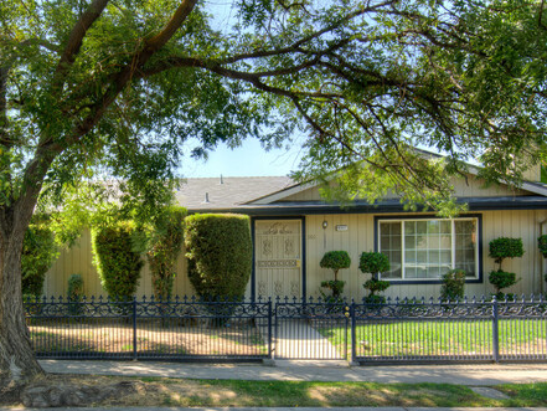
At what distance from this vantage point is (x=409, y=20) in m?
8.55

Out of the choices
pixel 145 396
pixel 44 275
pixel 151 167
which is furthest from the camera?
pixel 44 275

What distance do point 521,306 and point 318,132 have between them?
4609 millimetres

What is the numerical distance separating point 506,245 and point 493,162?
26.1ft

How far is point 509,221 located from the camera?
16.2 m

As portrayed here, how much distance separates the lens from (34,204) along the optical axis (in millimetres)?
7688

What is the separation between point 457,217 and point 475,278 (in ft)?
5.62

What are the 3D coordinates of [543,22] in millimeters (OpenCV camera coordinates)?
(2933, -1969, 6865)

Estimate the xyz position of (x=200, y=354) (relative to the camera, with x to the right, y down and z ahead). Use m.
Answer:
(-1.29, 2.62, 9.92)

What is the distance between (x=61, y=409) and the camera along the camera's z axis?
22.5ft

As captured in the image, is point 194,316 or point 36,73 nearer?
point 36,73

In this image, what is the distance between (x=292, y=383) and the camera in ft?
26.9

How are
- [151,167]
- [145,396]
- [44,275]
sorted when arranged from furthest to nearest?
1. [44,275]
2. [151,167]
3. [145,396]

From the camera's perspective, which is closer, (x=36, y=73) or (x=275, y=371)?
(x=36, y=73)

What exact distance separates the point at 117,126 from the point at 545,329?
8.11 meters

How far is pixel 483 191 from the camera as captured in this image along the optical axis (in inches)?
636

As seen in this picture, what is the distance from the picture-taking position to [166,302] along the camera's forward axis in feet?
32.5

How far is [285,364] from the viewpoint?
32.3 feet

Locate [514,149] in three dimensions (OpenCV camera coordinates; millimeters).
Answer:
(3203, -721, 8216)

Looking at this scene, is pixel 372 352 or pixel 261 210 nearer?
pixel 372 352

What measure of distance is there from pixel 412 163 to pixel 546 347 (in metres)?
4.09

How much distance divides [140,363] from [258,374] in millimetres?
2182

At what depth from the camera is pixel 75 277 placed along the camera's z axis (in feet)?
48.9
